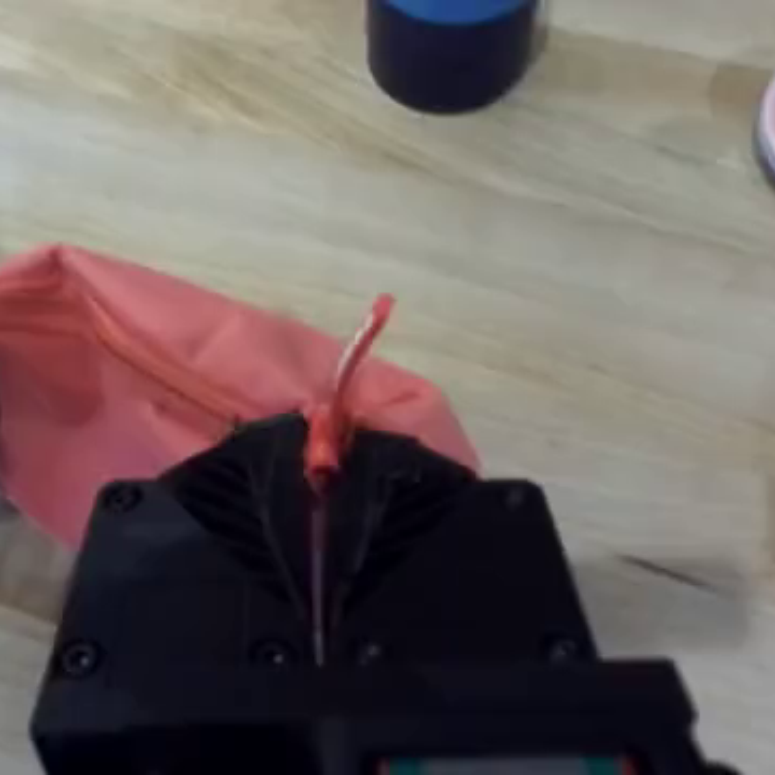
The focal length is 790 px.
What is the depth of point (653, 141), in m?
0.346
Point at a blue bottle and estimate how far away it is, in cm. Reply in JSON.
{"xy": [451, 33], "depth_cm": 31.1}
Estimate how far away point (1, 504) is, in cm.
31.9
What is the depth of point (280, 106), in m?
0.368
